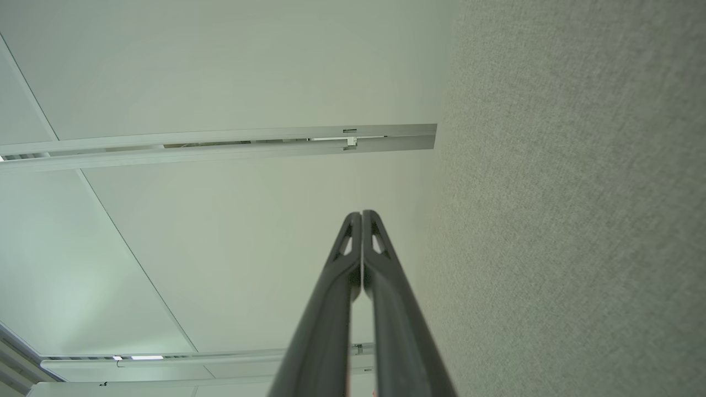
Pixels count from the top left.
The camera sees the point at [536, 320] at a depth of 18.5 cm.
The point at [436, 235] lies at a distance from the point at [54, 255] of about 124.5 cm.
The point at [544, 289] appears at a camera distance of 17.6 cm.
The range from the camera to the point at [436, 235] is 38.5 cm.
